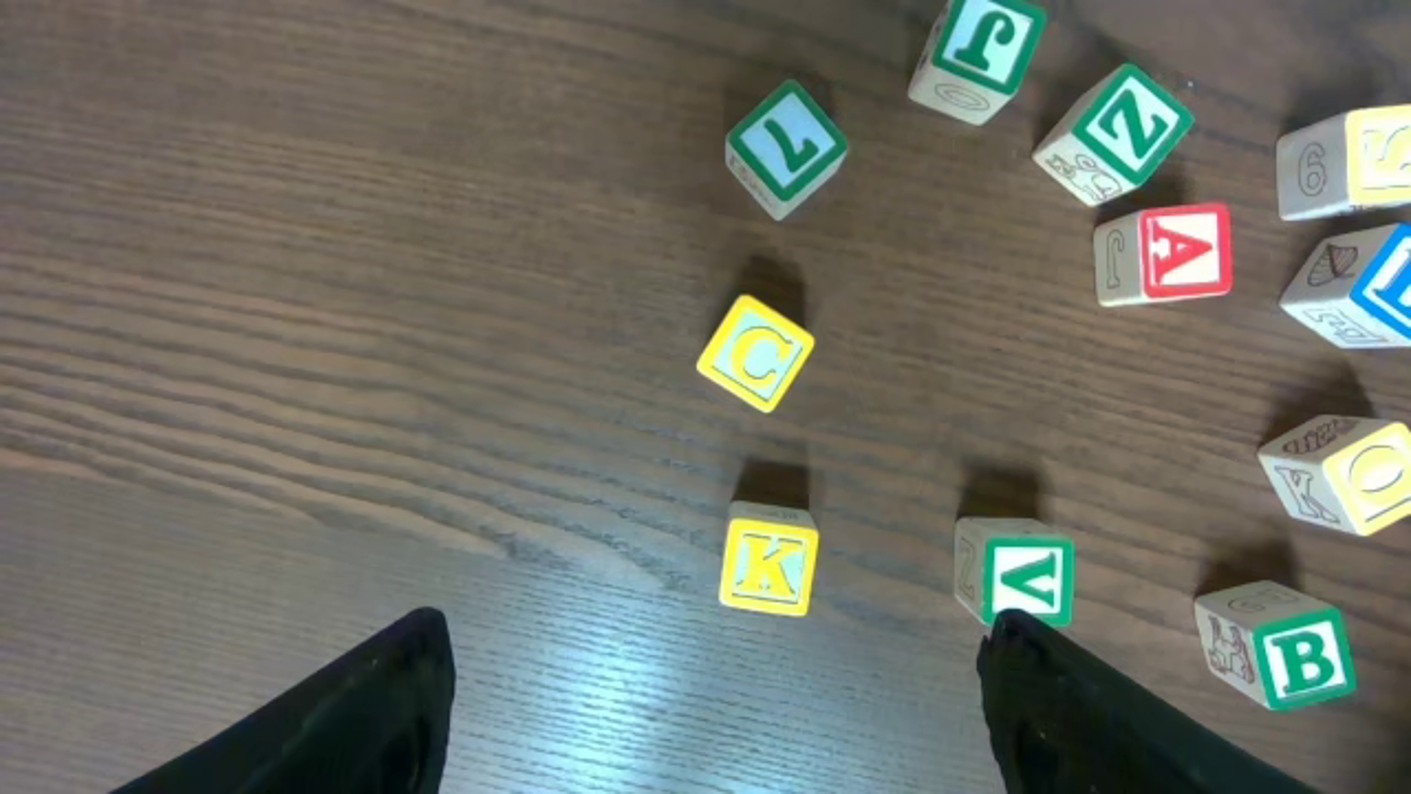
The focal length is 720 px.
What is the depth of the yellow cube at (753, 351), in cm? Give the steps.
Physical size ≈ 3.0 cm
Edge pixels: (717, 329), (794, 377)
Size in the image = √((794 − 717)² + (377 − 329)²) = 91 px
Distance = focal length × physical size ÷ size in the image = 720 × 3.0 ÷ 91 = 23.7 cm
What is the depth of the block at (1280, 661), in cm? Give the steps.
Physical size ≈ 4.2 cm
Edge pixels: (1260, 583), (1292, 709)
Size in the image = √((1292 − 1260)² + (709 − 583)²) = 130 px
Distance = focal length × physical size ÷ size in the image = 720 × 4.2 ÷ 130 = 23.3 cm
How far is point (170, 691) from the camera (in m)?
0.277
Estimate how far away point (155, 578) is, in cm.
27.5
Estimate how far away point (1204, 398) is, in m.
0.263
